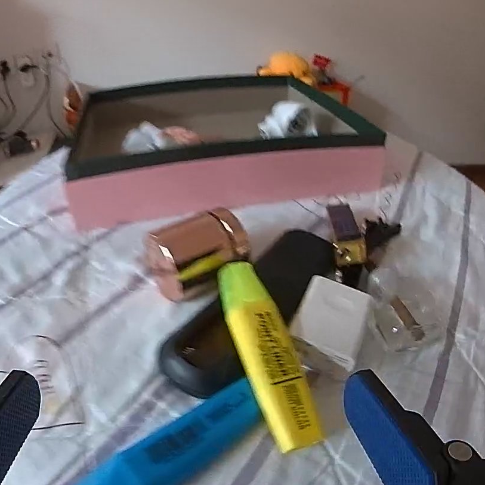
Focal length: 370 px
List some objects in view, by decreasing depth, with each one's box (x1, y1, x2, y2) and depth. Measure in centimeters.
orange plush toy: [257, 52, 316, 85], 111.3 cm
pink box: [65, 76, 387, 230], 27.1 cm
rose gold cylinder: [145, 209, 251, 301], 20.5 cm
white cube: [290, 276, 374, 377], 17.8 cm
yellow highlighter: [218, 261, 324, 453], 16.7 cm

